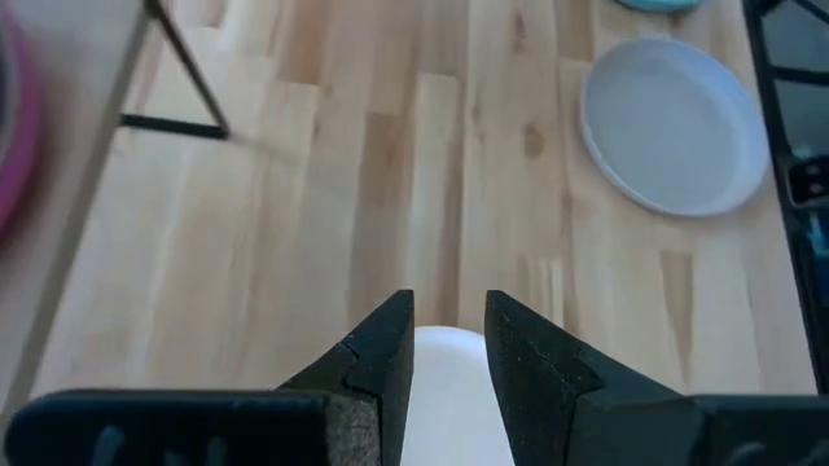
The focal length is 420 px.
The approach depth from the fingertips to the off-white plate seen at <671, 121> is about 33 centimetres.
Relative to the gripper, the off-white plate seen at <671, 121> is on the right.
